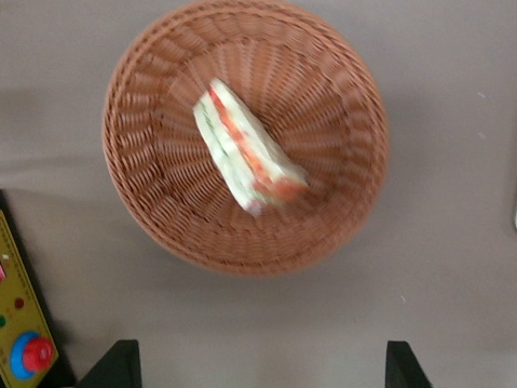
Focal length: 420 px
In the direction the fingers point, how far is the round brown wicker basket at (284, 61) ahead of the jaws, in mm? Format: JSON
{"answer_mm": 303}

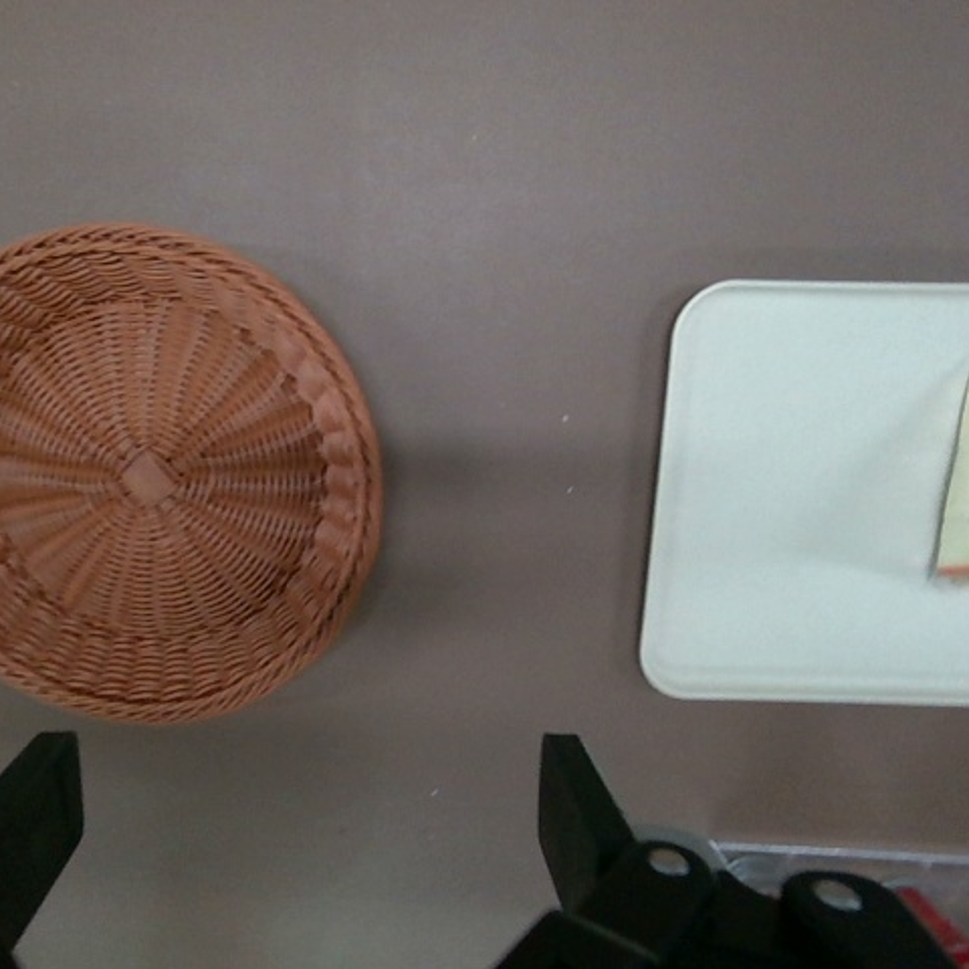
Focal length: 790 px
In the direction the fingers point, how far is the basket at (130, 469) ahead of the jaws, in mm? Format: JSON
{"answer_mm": 334}

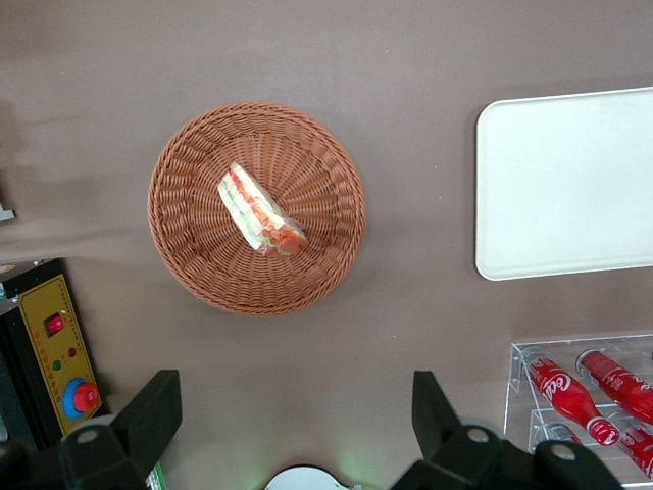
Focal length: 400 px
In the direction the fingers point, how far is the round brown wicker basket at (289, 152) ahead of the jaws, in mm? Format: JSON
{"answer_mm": 419}

